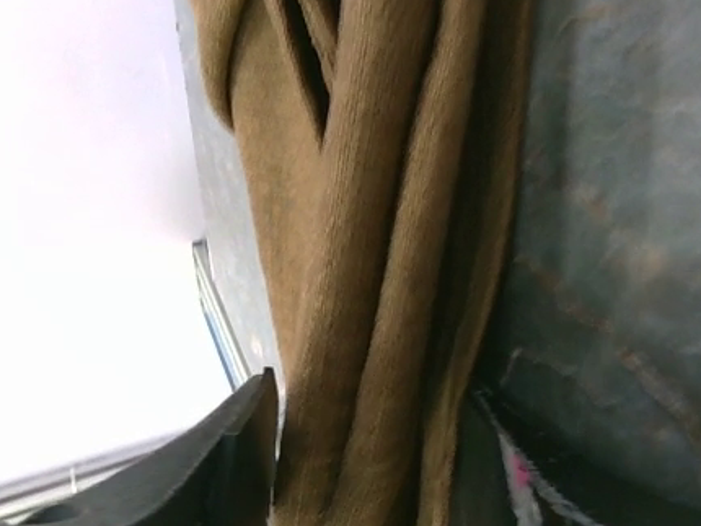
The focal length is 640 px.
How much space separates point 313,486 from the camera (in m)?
0.133

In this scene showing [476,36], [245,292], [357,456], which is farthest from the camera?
[245,292]

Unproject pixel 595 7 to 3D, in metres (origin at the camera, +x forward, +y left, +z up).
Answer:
(0.089, -0.034, 0.036)

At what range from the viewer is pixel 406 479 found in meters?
0.136

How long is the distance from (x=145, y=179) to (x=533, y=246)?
505 millimetres

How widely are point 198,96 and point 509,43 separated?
1.101 ft

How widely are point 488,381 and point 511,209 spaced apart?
0.044 metres

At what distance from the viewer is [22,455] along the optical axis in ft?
2.310

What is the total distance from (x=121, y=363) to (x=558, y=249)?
0.654 metres

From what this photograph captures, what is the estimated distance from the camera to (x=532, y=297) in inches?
4.65

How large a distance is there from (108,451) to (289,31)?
72.1 centimetres

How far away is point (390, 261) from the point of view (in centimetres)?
12.0

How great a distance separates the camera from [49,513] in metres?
0.072

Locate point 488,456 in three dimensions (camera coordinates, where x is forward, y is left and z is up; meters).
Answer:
(0.100, -0.022, -0.031)

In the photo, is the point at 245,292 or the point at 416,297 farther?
the point at 245,292

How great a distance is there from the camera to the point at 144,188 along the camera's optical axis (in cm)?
57.1

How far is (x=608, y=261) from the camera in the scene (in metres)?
0.097

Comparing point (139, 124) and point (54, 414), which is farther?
point (54, 414)

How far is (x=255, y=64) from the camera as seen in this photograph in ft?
0.638

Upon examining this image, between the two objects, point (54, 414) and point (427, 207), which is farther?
point (54, 414)

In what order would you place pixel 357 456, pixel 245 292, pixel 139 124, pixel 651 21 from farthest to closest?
pixel 139 124 → pixel 245 292 → pixel 357 456 → pixel 651 21

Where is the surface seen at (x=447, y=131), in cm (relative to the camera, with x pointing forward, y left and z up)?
(11.0, -1.7, 2.3)

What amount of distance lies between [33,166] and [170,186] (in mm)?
110
